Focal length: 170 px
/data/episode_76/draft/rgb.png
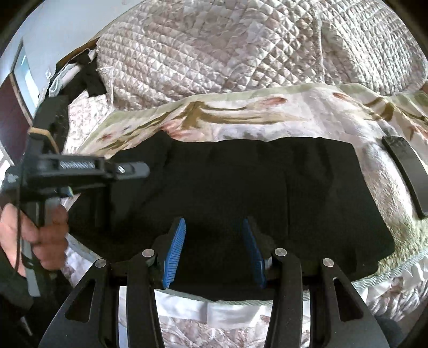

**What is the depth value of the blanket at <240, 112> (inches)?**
Estimated at 12.8 inches.

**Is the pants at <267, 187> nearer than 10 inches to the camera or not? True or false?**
true

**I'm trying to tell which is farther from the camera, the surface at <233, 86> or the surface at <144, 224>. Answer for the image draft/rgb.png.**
Probably the surface at <233, 86>.

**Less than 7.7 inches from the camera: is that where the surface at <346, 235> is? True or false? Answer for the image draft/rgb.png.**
true

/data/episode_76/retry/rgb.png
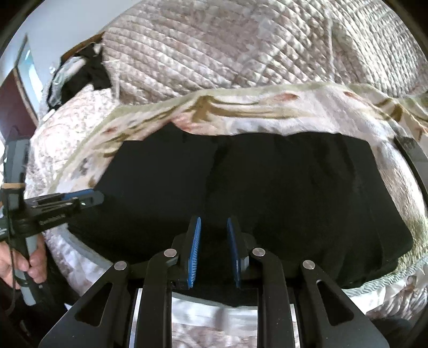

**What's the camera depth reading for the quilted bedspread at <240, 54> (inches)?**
It's 14.4 inches away.

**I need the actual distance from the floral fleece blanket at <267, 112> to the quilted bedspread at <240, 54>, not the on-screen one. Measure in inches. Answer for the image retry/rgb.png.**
My estimate is 10.0 inches.

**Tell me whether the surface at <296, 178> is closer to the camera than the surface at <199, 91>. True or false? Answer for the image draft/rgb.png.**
true

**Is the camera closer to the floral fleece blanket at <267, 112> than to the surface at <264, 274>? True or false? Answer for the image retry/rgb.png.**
false

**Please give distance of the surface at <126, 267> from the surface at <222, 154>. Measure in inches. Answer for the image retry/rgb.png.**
Around 6.5 inches, point to point.

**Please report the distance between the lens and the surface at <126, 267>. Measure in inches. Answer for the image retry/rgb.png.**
Close to 2.5 inches.

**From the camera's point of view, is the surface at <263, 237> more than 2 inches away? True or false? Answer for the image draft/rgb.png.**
true

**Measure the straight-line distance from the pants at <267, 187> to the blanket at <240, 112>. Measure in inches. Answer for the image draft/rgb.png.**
roughly 9.0 inches

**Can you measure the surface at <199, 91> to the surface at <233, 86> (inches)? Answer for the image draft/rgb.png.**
Roughly 4.3 inches.

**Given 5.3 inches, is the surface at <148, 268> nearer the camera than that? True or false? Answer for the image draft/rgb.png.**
true

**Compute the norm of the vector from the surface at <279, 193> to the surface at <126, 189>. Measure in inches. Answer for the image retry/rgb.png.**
Looks like 7.5 inches.

